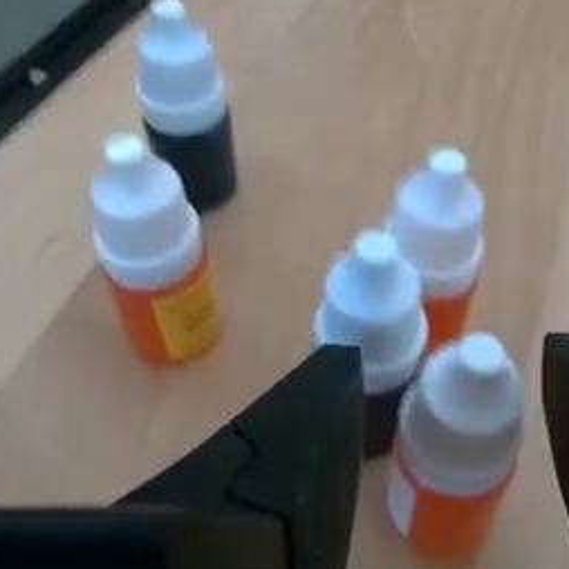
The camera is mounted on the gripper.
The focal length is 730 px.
The camera sees the small orange bottle at (458, 433) at a depth of 99mm.
The real-world width of the white cap at (180, 75) is close to 16mm.
Based on the photo, the length of the white cap at (180, 75) is estimated at 27mm.
Side to side, the width of the small orange bottle at (458, 433) is about 17mm.
The distance between the lens and the white cap at (180, 75) is 143mm.
